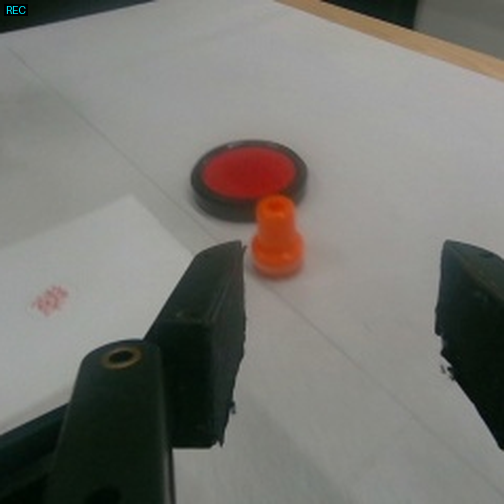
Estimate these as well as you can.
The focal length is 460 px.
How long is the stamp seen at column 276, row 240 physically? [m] about 0.041 m
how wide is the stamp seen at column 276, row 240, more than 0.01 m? yes
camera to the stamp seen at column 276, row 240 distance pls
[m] about 0.218 m
